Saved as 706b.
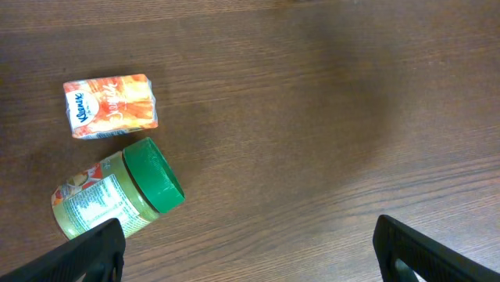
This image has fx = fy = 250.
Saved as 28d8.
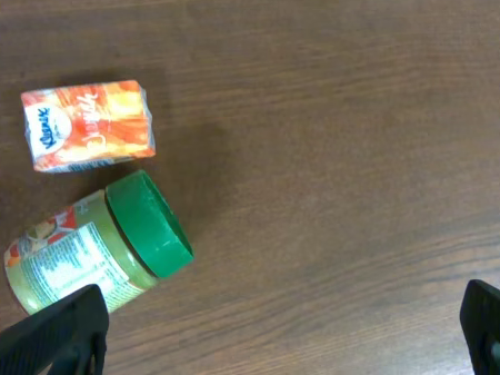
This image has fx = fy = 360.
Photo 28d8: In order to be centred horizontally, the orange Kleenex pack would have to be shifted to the right.
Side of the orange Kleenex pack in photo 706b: left.
